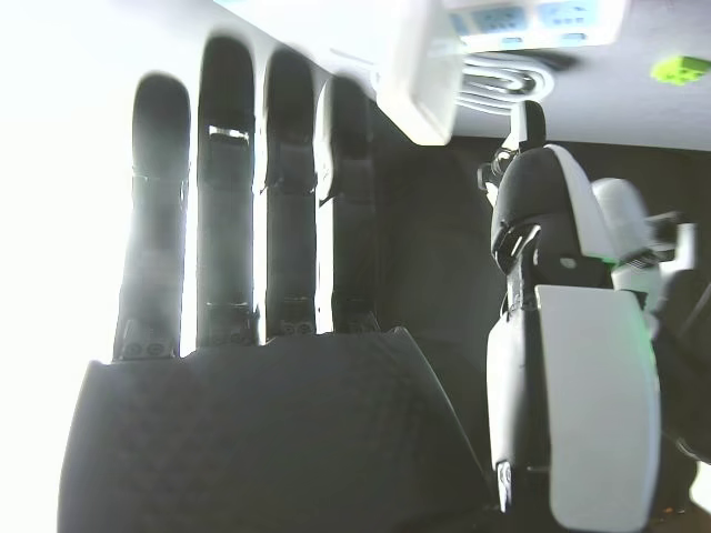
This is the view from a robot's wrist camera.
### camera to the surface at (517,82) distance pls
The surface at (517,82) sits 36.6 cm from the camera.

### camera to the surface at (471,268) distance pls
The surface at (471,268) sits 85.5 cm from the camera.

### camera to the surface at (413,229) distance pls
The surface at (413,229) sits 86.8 cm from the camera.

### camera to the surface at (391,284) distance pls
The surface at (391,284) sits 89.6 cm from the camera.

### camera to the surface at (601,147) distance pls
The surface at (601,147) sits 71.2 cm from the camera.

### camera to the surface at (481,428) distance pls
The surface at (481,428) sits 93.0 cm from the camera.

